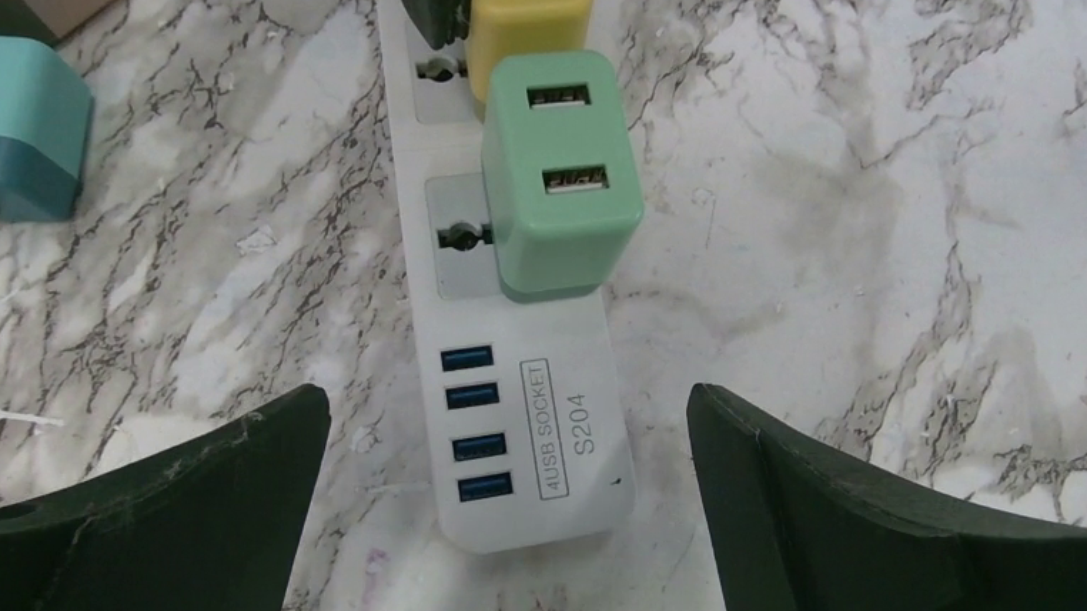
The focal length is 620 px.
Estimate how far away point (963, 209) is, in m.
0.211
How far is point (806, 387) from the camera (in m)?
0.191
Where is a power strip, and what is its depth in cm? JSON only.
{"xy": [532, 471], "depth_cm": 14.8}
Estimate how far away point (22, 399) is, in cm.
17.0
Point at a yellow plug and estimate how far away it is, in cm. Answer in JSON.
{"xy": [532, 7], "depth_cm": 12.5}
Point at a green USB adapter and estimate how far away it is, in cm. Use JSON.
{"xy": [12, 100], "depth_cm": 16.2}
